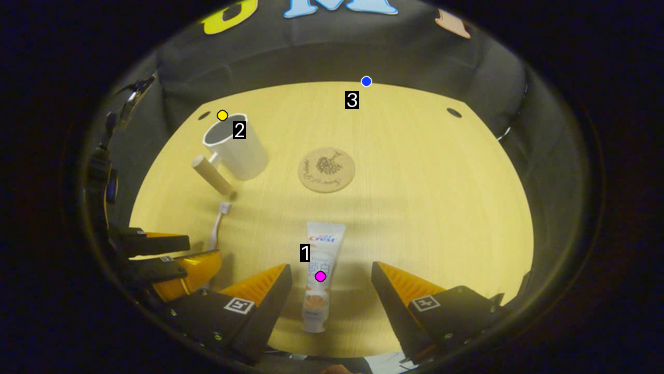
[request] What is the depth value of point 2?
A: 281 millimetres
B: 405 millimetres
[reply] B
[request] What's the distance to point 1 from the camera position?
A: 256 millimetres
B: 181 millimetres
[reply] B
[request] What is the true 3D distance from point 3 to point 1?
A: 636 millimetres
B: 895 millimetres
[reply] A
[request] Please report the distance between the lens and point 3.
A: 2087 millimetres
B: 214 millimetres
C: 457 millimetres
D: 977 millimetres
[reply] C
